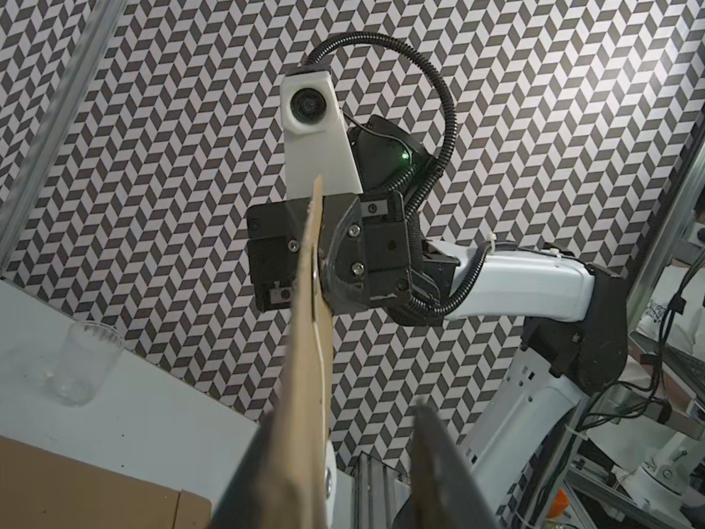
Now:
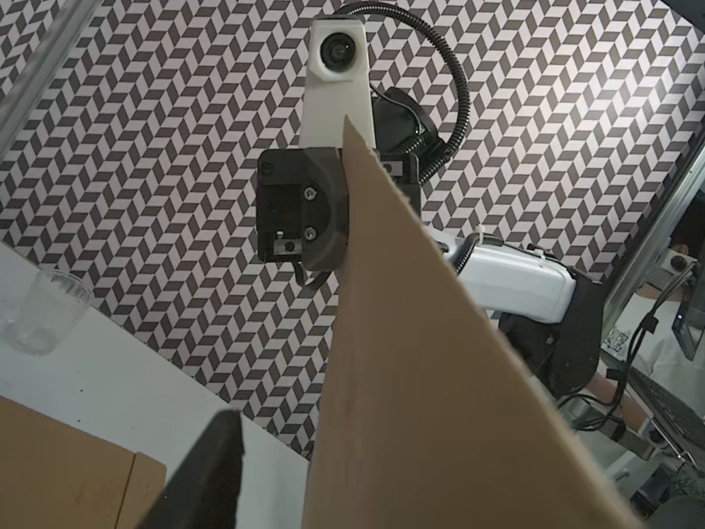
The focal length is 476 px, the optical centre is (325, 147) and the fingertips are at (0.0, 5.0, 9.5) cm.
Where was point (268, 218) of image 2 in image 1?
[262, 270]
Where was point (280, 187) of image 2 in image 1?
[268, 240]
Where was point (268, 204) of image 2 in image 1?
[260, 257]
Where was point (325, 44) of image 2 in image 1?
[295, 99]
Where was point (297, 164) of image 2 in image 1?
[280, 218]
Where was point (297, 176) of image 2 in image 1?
[282, 229]
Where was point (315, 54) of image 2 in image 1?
[287, 111]
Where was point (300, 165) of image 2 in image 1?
[283, 219]
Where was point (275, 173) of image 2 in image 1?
[262, 227]
